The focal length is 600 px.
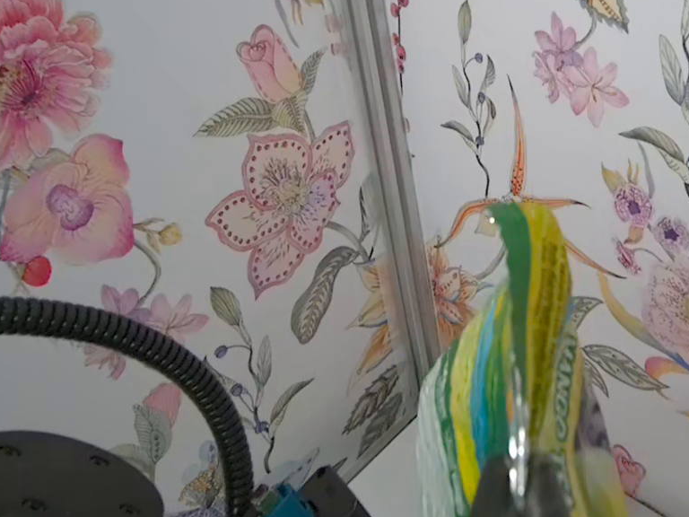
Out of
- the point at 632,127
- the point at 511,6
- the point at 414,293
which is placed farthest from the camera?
the point at 414,293

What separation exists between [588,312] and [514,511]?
0.538 m

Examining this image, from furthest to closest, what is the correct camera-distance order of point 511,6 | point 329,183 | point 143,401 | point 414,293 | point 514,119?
point 414,293, point 329,183, point 143,401, point 514,119, point 511,6

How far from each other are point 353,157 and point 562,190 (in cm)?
24.5

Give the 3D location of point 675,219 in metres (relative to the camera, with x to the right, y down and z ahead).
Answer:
(0.270, -0.026, 0.449)

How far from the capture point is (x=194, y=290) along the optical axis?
0.619m

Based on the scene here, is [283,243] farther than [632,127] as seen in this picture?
Yes

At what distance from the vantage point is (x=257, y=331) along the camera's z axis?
672 mm

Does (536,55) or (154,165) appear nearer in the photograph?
(536,55)

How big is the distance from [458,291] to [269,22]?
34.7cm

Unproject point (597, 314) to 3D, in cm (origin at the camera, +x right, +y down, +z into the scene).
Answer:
(24.5, 5.4, 56.3)

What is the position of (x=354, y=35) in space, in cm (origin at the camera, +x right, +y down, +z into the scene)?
(1.0, -21.5, 62.0)

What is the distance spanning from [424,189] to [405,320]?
0.575 ft

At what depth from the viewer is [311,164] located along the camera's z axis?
653 mm

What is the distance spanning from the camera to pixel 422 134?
65.4 cm

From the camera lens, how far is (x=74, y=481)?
0.721ft

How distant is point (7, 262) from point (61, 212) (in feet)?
0.148

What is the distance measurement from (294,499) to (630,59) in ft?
1.187

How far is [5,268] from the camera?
530mm

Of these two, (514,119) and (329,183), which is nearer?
(514,119)

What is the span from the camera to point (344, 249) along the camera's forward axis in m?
0.710

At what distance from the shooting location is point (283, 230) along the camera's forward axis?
65.6cm

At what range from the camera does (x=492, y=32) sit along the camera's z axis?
514 mm
